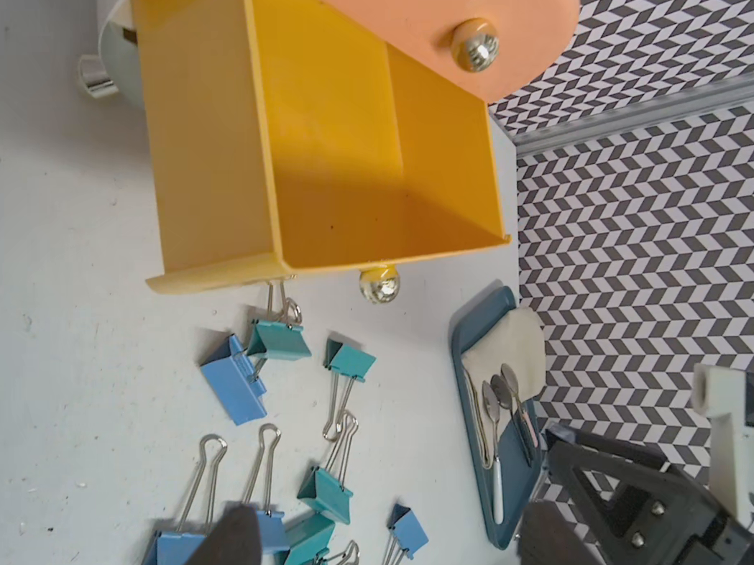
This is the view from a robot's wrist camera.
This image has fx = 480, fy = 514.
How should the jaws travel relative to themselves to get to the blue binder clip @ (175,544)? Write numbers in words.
One hundred sixteen millimetres to the left, one hundred ninety-seven millimetres down, one hundred twenty millimetres forward
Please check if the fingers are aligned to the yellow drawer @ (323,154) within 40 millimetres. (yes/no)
Yes
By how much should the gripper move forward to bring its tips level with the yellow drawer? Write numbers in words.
Two hundred forty millimetres
